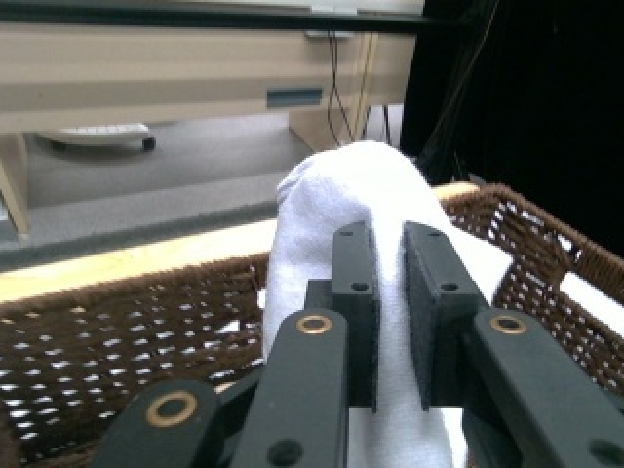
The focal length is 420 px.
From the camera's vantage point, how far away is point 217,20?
94.4cm

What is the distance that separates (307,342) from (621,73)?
1.282m

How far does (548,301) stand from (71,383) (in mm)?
341

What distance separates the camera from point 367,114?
1.727 m

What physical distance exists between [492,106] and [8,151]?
152.8cm

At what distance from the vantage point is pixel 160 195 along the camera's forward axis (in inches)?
61.70

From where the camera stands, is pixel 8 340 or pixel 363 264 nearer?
pixel 363 264

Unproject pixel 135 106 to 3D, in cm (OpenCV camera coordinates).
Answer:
(-51.7, -37.7, 128.8)

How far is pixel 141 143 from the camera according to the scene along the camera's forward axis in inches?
73.74

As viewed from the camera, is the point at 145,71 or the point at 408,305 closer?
the point at 408,305

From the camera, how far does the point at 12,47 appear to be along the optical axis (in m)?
1.091

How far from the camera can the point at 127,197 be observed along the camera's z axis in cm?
154.1

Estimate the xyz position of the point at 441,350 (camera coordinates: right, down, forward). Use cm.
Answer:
(2.5, 2.2, 7.8)

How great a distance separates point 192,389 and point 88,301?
0.194 metres

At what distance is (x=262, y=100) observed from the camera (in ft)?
4.741

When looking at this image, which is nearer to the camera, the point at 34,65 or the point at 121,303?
the point at 121,303

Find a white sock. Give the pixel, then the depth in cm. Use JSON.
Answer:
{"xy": [359, 195], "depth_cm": 12.3}

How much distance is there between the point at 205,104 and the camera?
4.505ft

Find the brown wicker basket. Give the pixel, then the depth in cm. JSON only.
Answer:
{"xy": [77, 342], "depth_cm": 23.6}
